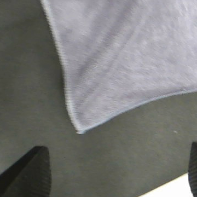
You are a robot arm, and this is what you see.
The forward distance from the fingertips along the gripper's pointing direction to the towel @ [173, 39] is 214 millimeters.
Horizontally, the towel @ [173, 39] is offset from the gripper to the right.
